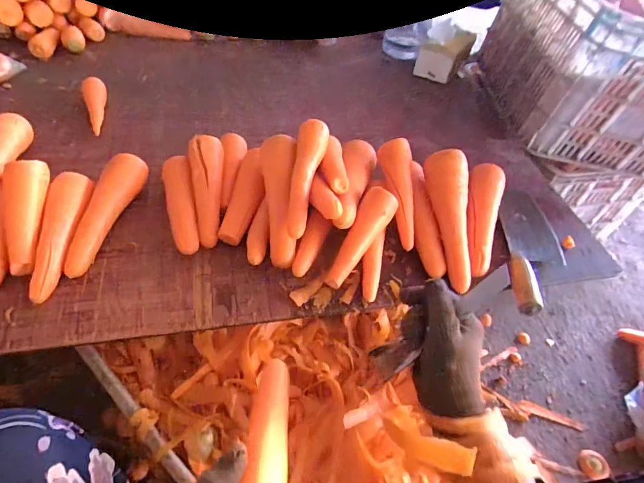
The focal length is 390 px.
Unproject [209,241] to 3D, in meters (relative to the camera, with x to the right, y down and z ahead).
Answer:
(-0.157, 0.000, 0.547)

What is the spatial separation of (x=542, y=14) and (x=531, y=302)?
66.9 cm

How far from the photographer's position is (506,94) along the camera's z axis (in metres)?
0.894

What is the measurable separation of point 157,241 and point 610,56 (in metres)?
0.792

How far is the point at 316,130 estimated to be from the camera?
0.555m

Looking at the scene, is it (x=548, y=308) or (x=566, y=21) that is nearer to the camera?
(x=566, y=21)

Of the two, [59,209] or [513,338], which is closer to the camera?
[59,209]

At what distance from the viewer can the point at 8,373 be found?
0.740 metres

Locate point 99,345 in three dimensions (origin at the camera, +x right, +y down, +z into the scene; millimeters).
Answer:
(-307, 145, 541)

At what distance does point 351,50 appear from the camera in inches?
38.40

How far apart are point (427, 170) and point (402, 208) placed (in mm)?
85

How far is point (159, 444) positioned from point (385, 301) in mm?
328

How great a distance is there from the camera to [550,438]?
76.0 centimetres

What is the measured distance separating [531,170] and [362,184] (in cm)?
35.6

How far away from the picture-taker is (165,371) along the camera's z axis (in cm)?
54.7

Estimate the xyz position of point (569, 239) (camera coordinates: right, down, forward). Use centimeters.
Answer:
(38.4, -0.3, 60.7)

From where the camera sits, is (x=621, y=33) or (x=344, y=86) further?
(x=344, y=86)

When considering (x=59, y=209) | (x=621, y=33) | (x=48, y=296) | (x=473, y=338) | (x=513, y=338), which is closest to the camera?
(x=473, y=338)

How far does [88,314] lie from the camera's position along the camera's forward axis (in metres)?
0.478

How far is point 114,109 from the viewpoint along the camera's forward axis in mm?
733

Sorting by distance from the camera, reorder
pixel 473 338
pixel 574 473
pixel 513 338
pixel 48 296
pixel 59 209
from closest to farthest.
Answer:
pixel 473 338
pixel 48 296
pixel 59 209
pixel 574 473
pixel 513 338

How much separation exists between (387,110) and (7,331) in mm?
731

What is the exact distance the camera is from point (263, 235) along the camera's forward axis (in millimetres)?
539
